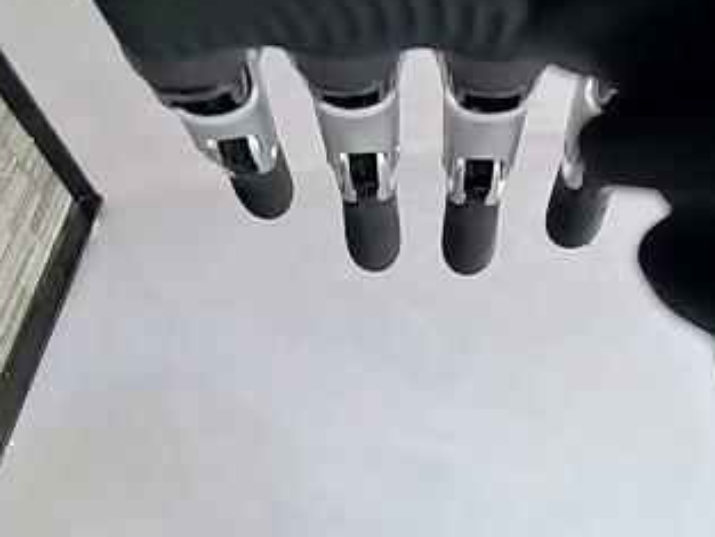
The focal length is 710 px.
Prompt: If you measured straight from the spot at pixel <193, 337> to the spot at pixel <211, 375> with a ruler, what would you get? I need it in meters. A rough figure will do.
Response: Close to 0.07 m.

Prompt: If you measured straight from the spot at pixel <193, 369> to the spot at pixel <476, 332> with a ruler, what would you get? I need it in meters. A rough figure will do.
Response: Close to 0.38 m.

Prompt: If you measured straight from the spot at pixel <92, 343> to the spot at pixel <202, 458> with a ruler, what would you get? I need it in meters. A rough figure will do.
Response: Close to 0.25 m.

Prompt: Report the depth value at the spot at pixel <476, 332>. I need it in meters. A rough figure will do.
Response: I'd estimate 0.93 m.

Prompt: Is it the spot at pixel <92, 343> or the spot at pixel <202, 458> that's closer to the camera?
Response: The spot at pixel <202, 458> is closest.

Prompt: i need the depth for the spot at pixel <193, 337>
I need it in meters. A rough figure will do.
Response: Maybe 0.99 m.

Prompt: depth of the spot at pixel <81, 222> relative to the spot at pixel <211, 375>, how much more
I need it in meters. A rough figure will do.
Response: About 0.25 m.

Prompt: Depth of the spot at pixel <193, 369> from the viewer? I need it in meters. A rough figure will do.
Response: I'd estimate 0.95 m.

